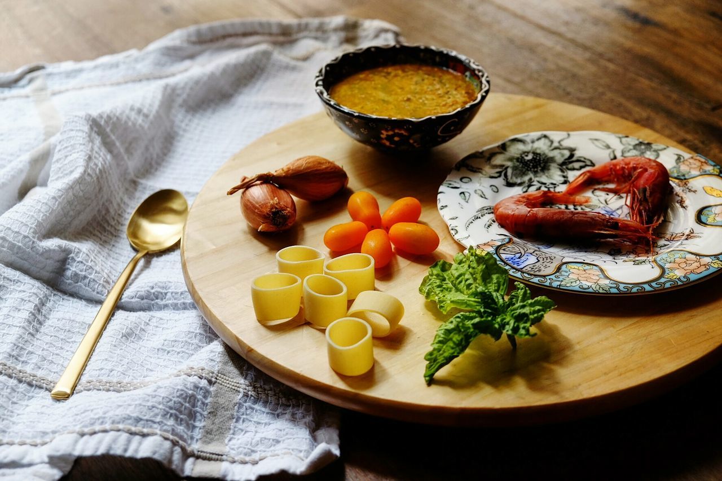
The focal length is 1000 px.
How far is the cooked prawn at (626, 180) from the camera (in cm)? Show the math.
Endpoints: (567, 185), (661, 222)
Actual size ~ 6.4 cm
Size in pixels = sqrt((661 - 567)**2 + (222 - 185)**2) = 101 px
Distance from the camera = focal length * actual size / size in pixels = 1000 * 6.4 / 101 = 63.4 cm
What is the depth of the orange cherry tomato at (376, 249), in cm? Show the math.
Endpoints: (377, 228), (377, 269)
Actual size ~ 2.4 cm
Size in pixels = 269 - 228 = 41 px
Distance from the camera = focal length * actual size / size in pixels = 1000 * 2.4 / 41 = 58.5 cm
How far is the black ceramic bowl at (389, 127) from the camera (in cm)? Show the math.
Endpoints: (315, 90), (490, 90)
Actual size ~ 11.6 cm
Size in pixels = 490 - 315 = 175 px
Distance from the camera = focal length * actual size / size in pixels = 1000 * 11.6 / 175 = 66.3 cm
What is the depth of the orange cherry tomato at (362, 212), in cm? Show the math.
Endpoints: (368, 192), (368, 228)
Actual size ~ 2.3 cm
Size in pixels = 228 - 192 = 36 px
Distance from the camera = focal length * actual size / size in pixels = 1000 * 2.3 / 36 = 63.9 cm
